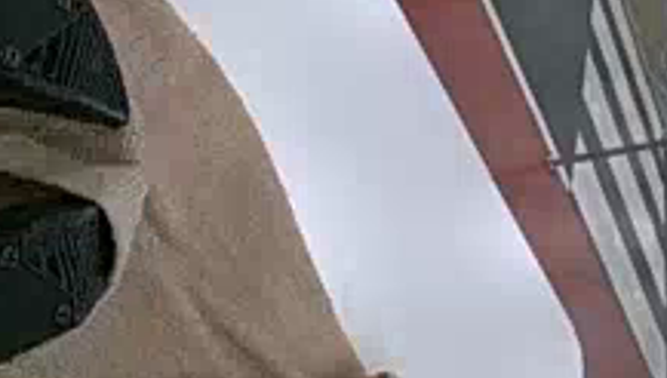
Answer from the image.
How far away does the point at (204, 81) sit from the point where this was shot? around 0.31 m
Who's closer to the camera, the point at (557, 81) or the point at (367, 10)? the point at (367, 10)
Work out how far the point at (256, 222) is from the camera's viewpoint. around 0.32 m
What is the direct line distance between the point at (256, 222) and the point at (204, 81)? around 0.07 m
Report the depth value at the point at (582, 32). around 4.66 m
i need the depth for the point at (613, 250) around 4.19 m
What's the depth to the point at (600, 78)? around 4.80 m
